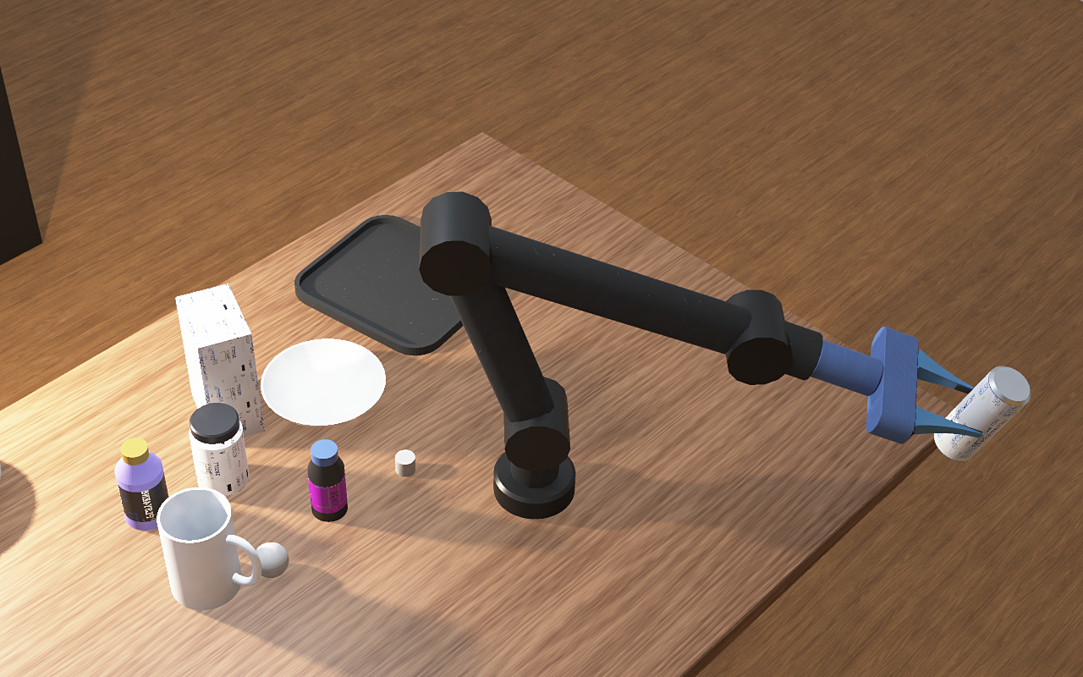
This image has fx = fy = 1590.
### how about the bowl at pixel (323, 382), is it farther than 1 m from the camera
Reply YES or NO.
YES

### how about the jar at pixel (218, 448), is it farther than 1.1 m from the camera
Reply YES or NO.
YES

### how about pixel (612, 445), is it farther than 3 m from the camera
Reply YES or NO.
NO

